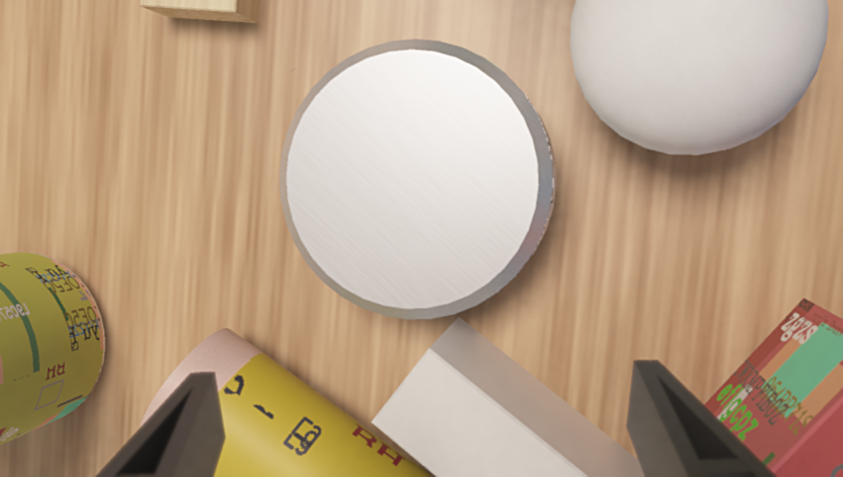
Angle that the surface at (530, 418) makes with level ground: 90 deg
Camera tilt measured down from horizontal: 77 deg
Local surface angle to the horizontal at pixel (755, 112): 52 deg
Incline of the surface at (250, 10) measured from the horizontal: 90 deg
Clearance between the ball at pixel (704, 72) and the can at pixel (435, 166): 0.014 metres
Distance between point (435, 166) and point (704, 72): 0.080 metres
